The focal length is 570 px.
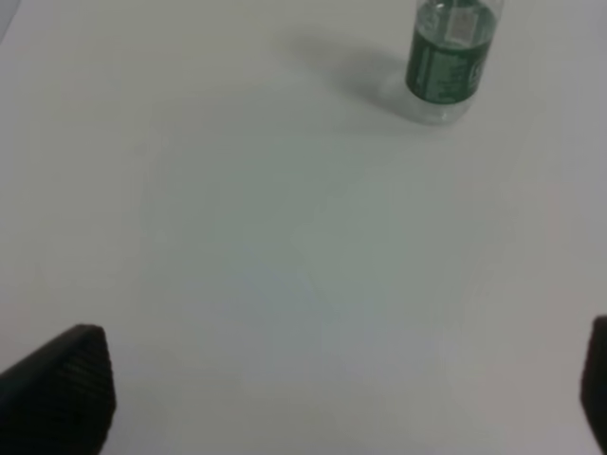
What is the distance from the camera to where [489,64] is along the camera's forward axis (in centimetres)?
44.7

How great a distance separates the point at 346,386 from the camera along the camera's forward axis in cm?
30.6

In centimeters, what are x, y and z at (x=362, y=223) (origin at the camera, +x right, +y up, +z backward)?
(3.4, 0.5, -36.4)

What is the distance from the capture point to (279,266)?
1.138 ft

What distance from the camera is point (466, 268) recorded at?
1.138ft

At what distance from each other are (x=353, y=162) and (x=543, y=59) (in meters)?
0.186

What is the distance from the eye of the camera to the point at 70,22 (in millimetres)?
466

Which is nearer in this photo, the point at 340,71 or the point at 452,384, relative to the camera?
the point at 452,384

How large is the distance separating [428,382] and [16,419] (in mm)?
249

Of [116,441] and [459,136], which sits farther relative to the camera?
[459,136]

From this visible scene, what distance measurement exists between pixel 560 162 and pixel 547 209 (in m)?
0.043

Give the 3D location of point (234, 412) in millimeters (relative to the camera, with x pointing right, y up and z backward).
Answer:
(-38, -94, -298)

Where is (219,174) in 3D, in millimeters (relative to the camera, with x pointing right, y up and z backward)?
(-60, 38, -384)

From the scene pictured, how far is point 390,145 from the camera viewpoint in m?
0.400

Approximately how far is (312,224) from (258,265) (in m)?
0.045

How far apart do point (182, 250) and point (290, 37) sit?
0.683 feet

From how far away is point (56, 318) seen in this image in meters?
0.326

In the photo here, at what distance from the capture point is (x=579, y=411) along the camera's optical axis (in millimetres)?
301

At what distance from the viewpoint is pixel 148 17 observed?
47.1 cm

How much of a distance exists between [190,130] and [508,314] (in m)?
0.242
